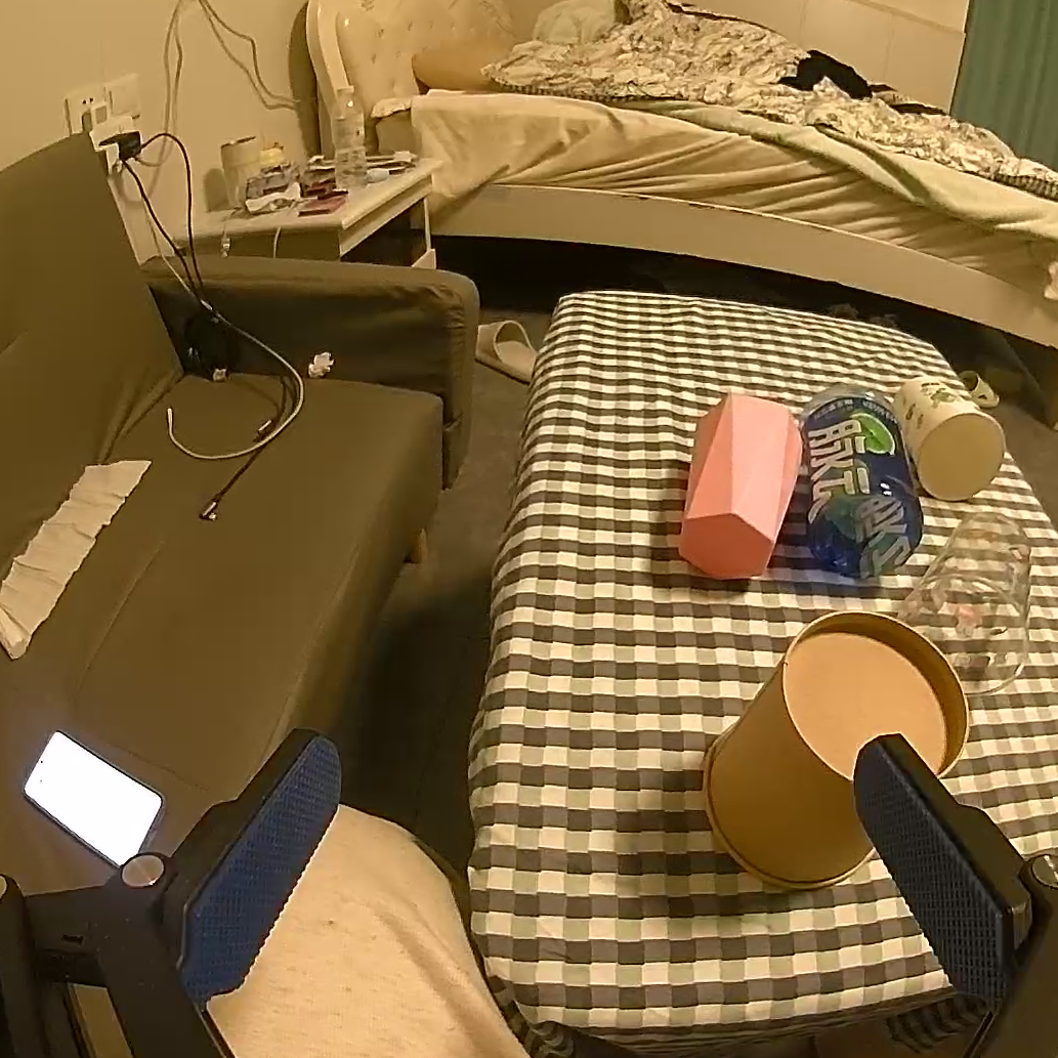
Query: Moving a pointer rightward across the image, is the pink cup @ [737, 499] reached after the white cup @ [953, 437]?
Result: No.
Query: If a cord tied at the lens exactly reached the brown paper cup @ [824, 760], would it be too short for the lit phone?
Result: Yes.
Query: Suppose you trimmed away the left half of the picture. Would most of the white cup @ [953, 437] remain?
Result: Yes.
Query: Someone says the brown paper cup @ [824, 760] is farther from the camera than the lit phone. Are they right?
Result: No.
Query: If the picture were mirrored top-to-bottom, would the white cup @ [953, 437] then sit nearer the bottom edge than the brown paper cup @ [824, 760]?
Result: Yes.
Query: Would the right arm have the shorter reach to the blue cup @ [860, 494], if arms stood at the photo's left and right edges?
Result: Yes.
